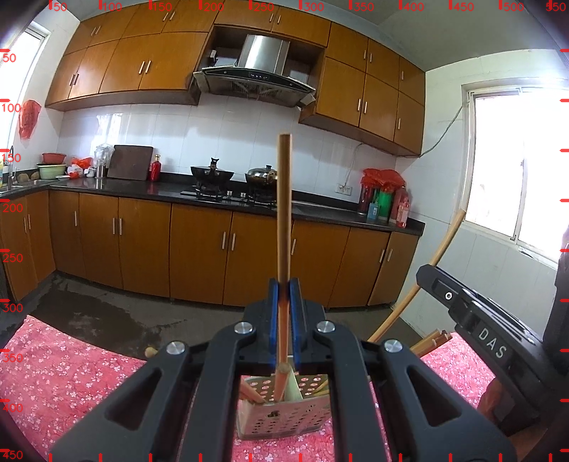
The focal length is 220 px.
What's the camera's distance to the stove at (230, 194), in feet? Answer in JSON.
{"value_ft": 4.7}
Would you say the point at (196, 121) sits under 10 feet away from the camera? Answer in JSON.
{"value": true}
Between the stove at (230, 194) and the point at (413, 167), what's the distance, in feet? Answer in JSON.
{"value_ft": 5.6}
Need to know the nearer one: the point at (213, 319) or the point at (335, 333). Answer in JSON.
{"value": "point at (335, 333)"}
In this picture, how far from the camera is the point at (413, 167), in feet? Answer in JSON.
{"value_ft": 5.9}
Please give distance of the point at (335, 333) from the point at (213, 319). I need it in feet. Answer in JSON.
{"value_ft": 4.8}
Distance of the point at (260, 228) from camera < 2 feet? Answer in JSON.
{"value": false}
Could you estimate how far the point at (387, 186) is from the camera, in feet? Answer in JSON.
{"value_ft": 5.9}
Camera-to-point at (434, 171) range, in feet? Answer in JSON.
{"value_ft": 5.1}
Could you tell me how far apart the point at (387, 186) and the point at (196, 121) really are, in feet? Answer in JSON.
{"value_ft": 5.8}
